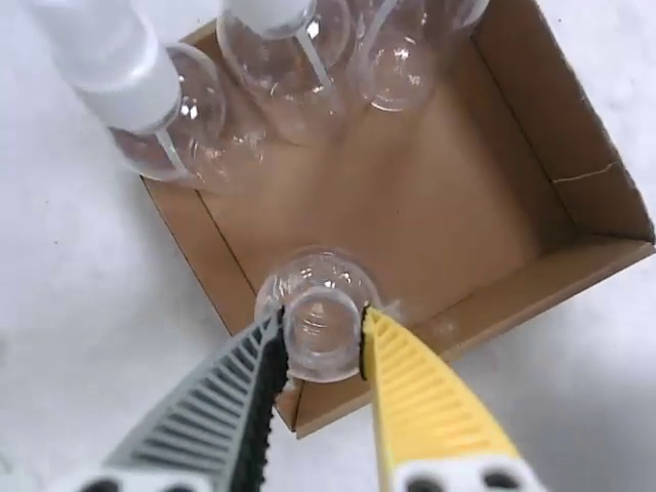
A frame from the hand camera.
- Could you estimate how far the cardboard box at (431,214) is from the camera? A rough figure will do.
- It's 23cm away.
- Depth reading at the spot at pixel (598,91)? A rough figure will do.
- 23cm.
- Figure out whether the spot at pixel (16,321) or the spot at pixel (353,34) is nearer the camera.
- The spot at pixel (353,34) is closest.
- distance from camera to the spot at pixel (222,29)? A rough figure will do.
- Its depth is about 14cm.
- Which has the larger depth value, the spot at pixel (596,32) or the spot at pixel (273,107)?
- Looks like the spot at pixel (596,32).
- From this vantage point, how far off is the spot at pixel (312,125)? A rough figure will do.
- Maybe 20cm.
